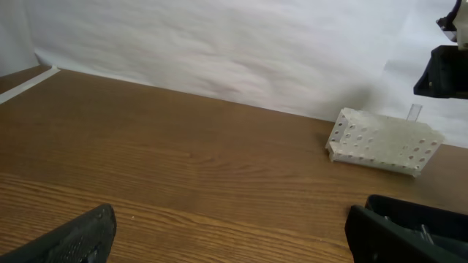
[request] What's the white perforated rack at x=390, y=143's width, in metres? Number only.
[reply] 0.10
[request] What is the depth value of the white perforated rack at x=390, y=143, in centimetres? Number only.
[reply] 45
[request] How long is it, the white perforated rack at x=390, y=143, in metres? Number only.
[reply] 0.19
